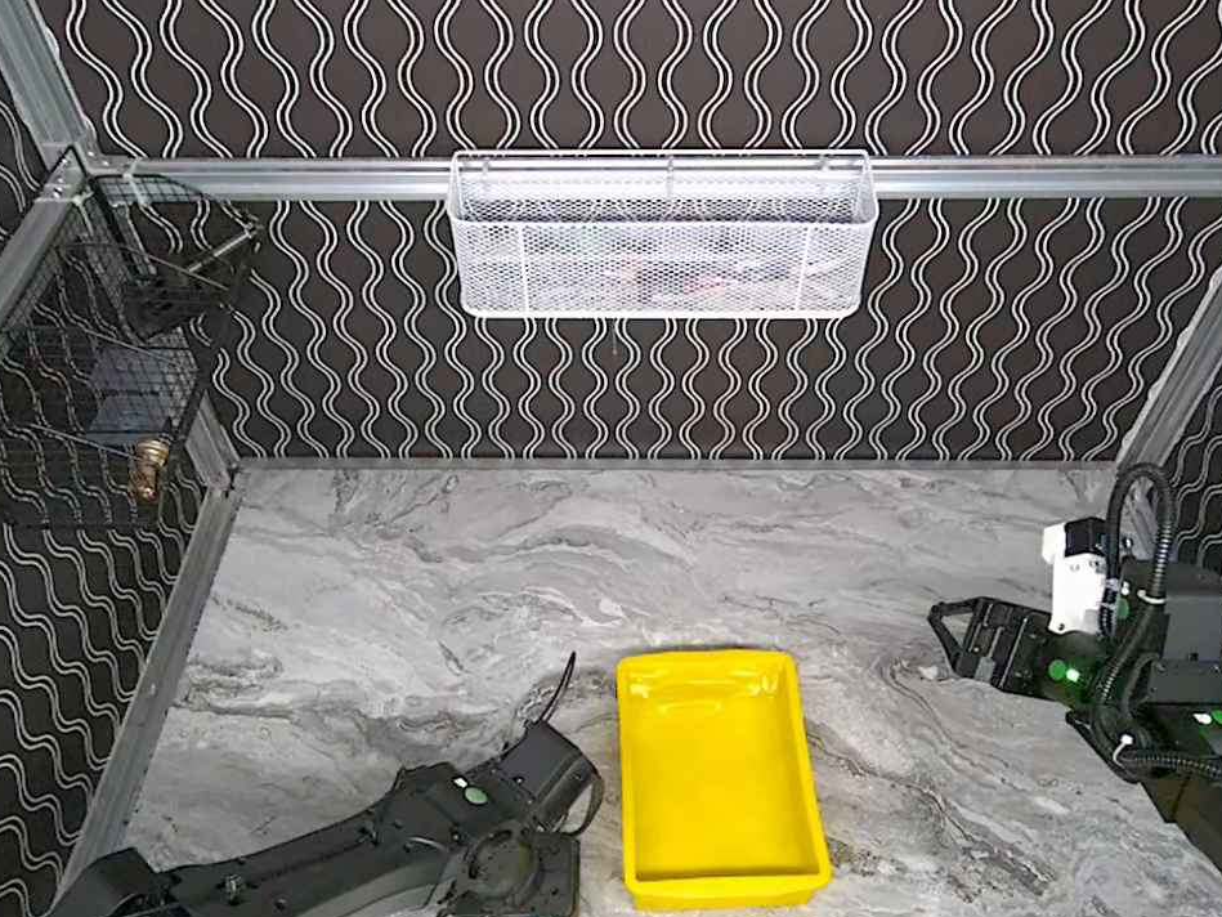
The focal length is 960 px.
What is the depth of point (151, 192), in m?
0.944
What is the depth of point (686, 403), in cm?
120.5
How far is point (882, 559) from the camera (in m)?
1.140
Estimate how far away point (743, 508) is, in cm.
120.1
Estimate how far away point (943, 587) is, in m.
1.125
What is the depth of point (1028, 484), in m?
1.212
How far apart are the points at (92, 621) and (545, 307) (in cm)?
56.0
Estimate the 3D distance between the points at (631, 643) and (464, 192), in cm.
49.7
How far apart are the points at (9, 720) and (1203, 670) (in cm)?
96.1
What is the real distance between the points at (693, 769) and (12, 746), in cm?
62.1
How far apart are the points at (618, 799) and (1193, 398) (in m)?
0.846
